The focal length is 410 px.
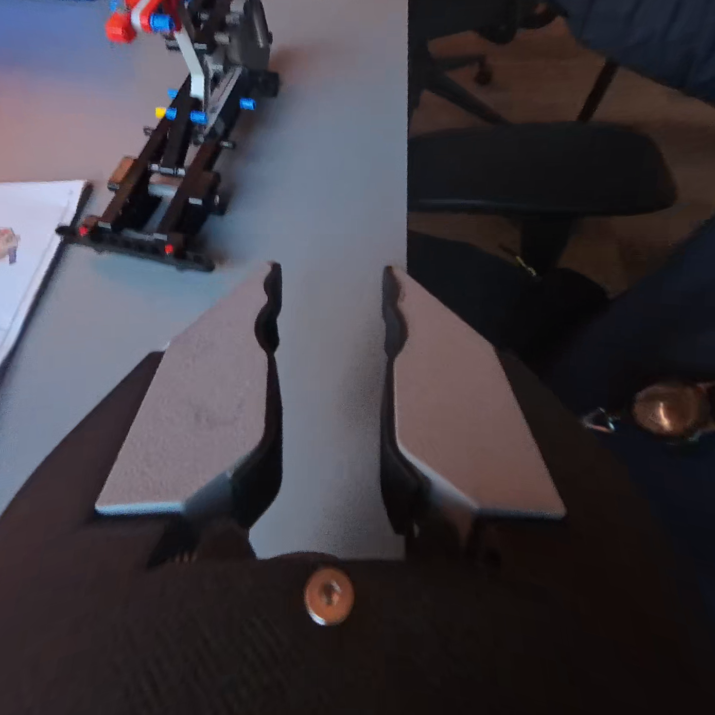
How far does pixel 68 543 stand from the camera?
60 mm

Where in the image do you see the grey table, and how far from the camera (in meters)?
(321, 133), 0.246 meters

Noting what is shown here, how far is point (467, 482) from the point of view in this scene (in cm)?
7.1

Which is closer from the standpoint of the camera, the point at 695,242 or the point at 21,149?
the point at 695,242

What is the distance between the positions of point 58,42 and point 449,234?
977 millimetres

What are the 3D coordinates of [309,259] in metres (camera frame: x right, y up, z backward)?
(-0.026, 0.052, -0.208)

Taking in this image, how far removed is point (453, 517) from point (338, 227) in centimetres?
17.8

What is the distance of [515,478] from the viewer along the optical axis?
72 mm

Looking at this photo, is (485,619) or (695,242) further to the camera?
(695,242)

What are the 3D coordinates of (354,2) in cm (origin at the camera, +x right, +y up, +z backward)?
(-0.3, 29.5, -30.8)

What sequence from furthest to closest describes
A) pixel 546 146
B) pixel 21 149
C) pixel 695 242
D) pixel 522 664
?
1. pixel 546 146
2. pixel 21 149
3. pixel 695 242
4. pixel 522 664

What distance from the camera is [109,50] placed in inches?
11.31

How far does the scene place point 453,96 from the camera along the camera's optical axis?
1141 mm

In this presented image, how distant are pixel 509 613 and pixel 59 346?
21.3 centimetres

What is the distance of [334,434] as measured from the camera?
17.5 cm

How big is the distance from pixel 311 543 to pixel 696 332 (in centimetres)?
18.3

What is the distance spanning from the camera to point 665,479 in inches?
6.79

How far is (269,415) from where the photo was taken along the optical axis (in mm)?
79
